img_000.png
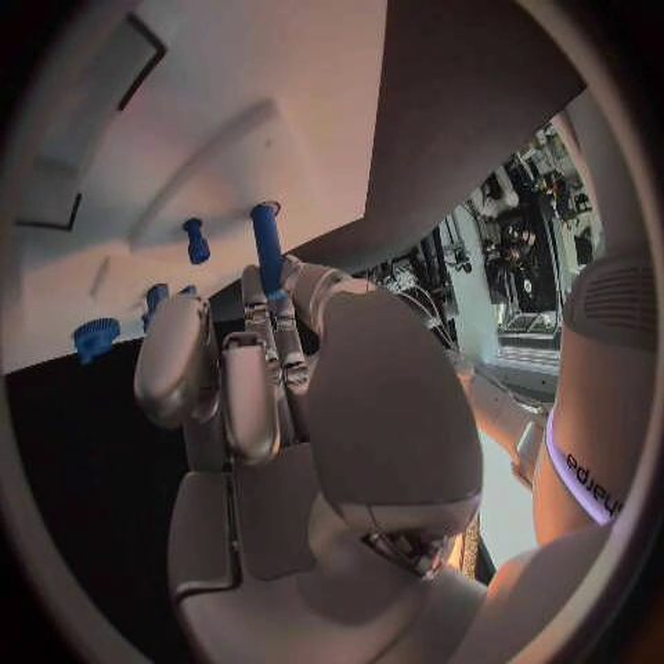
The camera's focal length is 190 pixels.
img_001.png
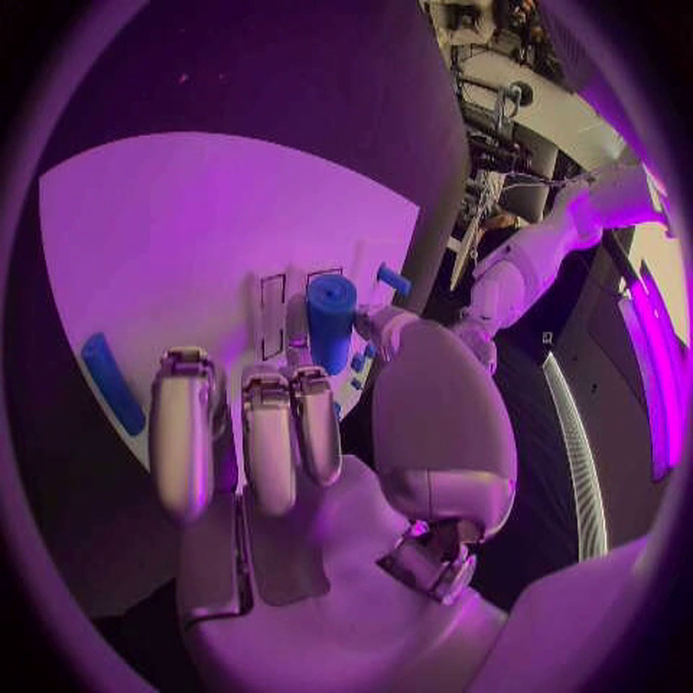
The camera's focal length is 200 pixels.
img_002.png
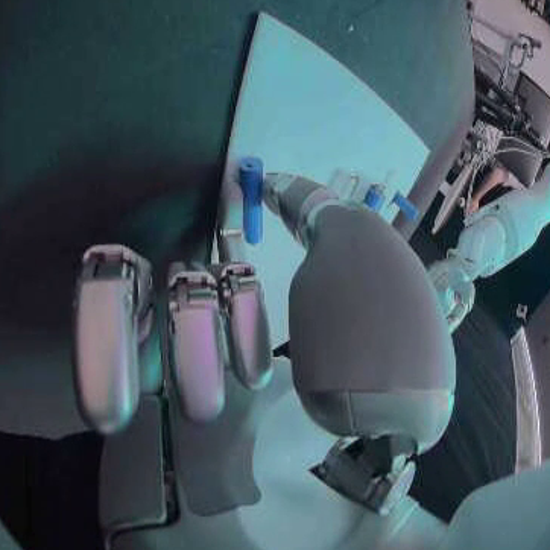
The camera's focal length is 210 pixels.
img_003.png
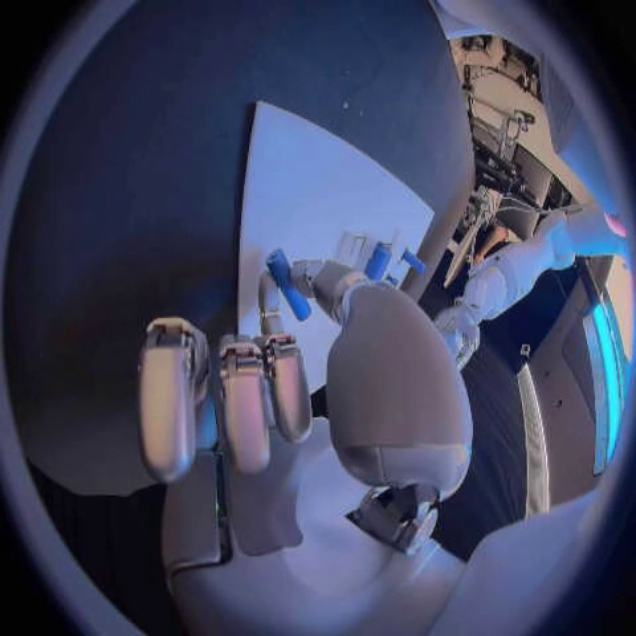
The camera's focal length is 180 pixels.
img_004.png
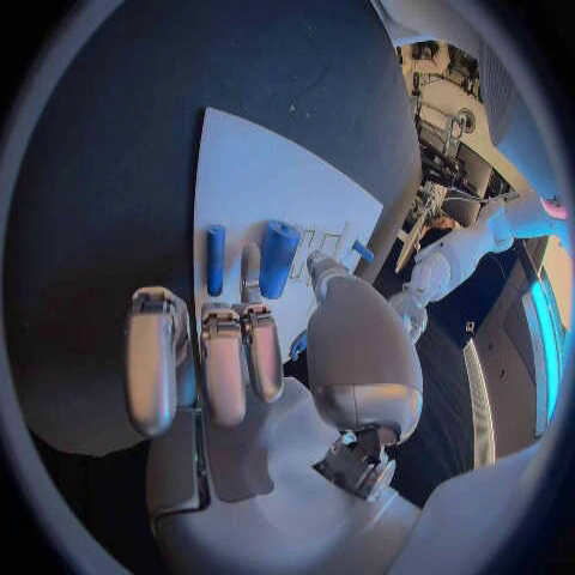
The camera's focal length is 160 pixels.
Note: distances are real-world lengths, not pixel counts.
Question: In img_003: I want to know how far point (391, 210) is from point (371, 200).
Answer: Roughly 2.1 in

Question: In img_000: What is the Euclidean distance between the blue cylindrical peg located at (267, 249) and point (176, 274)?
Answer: Roughly 3.9 in

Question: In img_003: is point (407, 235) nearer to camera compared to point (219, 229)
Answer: No

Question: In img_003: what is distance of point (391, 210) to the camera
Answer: Roughly 8.2 in

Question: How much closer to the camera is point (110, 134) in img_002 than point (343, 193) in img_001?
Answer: 3.2 in

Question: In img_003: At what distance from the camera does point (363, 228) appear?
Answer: Roughly 7.5 in

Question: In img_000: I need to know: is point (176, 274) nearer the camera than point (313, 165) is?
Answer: No

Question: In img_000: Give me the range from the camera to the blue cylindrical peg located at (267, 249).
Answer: Roughly 4.3 in

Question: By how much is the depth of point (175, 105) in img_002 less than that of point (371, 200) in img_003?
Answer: 3.9 in

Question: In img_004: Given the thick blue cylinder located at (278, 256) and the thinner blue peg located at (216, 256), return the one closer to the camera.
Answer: The thinner blue peg

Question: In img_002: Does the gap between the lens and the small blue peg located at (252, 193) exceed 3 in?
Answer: Yes

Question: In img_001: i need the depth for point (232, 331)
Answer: Roughly 4.7 in

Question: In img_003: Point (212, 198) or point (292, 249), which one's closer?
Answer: Point (212, 198)

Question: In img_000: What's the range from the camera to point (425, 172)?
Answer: Roughly 5.9 in

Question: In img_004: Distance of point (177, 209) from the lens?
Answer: Roughly 3.7 in

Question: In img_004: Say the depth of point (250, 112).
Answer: Roughly 3.5 in

